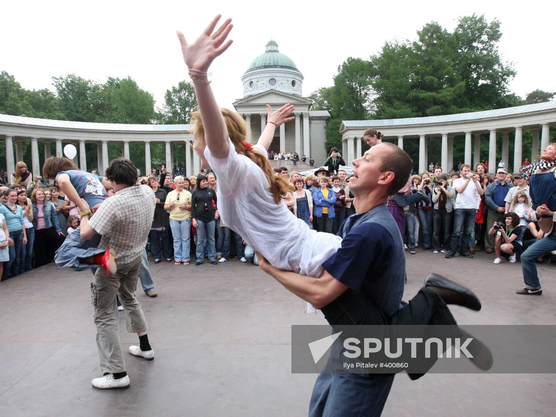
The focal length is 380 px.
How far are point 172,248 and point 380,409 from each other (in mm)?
9584

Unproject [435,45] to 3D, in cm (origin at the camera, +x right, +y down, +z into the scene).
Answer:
(2184, -2258, 5359)

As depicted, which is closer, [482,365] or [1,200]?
[482,365]

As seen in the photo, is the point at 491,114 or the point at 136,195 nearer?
the point at 136,195

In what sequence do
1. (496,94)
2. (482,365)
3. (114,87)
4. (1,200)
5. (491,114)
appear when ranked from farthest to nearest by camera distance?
1. (114,87)
2. (496,94)
3. (491,114)
4. (1,200)
5. (482,365)

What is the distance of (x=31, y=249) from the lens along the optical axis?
925 centimetres

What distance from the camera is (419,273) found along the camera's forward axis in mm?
8166

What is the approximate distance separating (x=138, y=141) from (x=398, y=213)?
151 feet

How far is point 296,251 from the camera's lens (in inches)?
81.7

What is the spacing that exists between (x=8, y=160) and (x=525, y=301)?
1813 inches

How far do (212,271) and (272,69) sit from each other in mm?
59751

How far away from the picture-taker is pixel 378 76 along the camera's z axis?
55.6 metres

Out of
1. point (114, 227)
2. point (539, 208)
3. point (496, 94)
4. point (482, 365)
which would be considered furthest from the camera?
point (496, 94)

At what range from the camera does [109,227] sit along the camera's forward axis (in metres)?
3.59

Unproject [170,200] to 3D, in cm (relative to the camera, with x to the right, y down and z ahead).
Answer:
(-270, -19, 955)

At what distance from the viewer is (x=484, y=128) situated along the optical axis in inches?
1593

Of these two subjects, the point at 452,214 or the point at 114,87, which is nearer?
the point at 452,214

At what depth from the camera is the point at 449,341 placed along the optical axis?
2.00m

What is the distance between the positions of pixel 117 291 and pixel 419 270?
6.55 metres

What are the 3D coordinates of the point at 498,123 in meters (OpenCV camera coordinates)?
(22.18, -8.56, 39.19)

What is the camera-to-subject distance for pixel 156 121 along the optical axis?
232 feet

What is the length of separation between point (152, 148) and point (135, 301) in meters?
63.5

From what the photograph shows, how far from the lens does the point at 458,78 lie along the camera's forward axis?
51.4 meters
